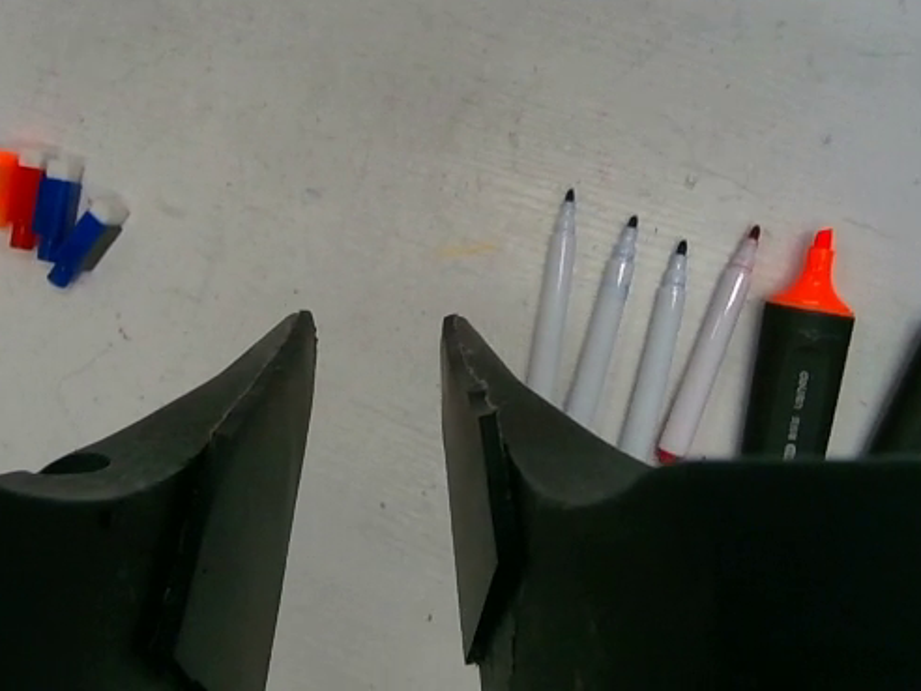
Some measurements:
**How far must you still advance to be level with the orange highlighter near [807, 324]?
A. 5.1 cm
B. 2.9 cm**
A. 5.1 cm

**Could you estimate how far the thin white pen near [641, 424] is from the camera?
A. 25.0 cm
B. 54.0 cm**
A. 25.0 cm

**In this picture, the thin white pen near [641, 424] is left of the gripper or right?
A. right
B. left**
A. right

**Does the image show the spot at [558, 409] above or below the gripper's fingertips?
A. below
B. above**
A. below

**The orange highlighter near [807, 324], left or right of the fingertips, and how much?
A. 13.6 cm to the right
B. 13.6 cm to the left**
A. 13.6 cm to the right

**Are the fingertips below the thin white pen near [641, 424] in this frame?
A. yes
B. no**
B. no

